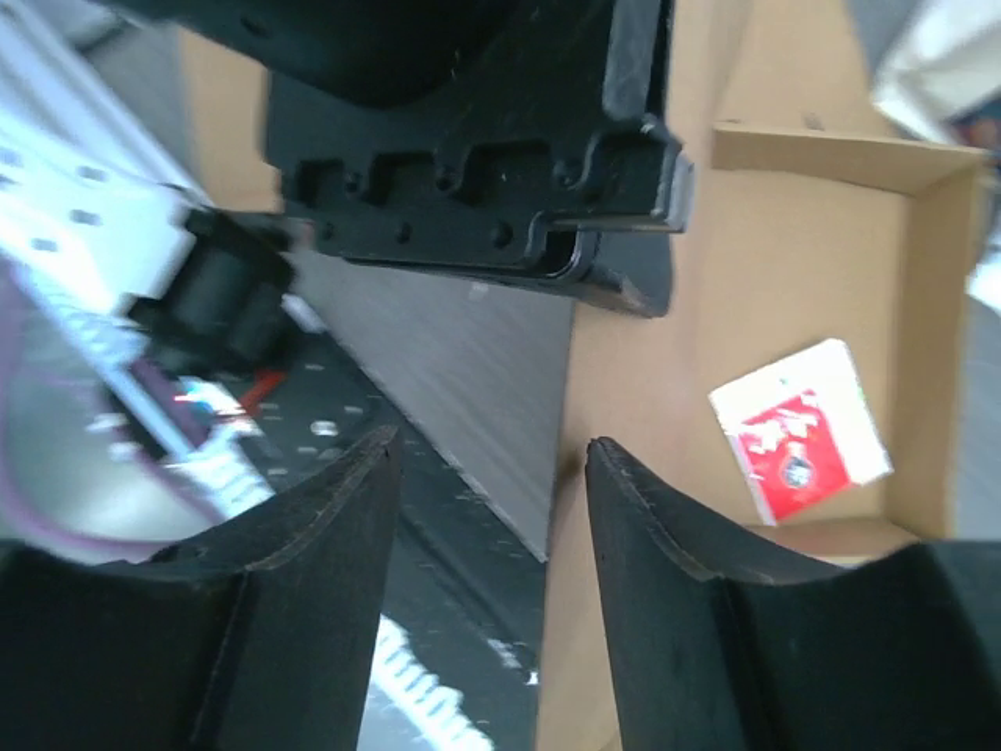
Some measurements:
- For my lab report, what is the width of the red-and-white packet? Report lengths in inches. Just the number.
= 3.8
